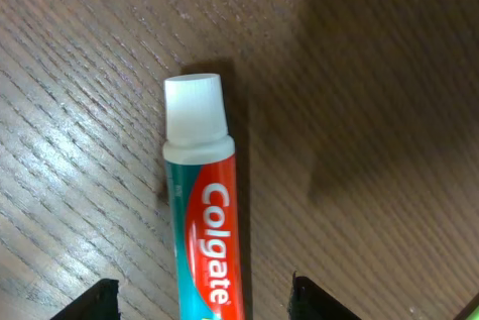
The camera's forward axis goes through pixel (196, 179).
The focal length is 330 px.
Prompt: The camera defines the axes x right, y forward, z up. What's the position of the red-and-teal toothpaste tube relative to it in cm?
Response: 0.1, 9.7, 1.0

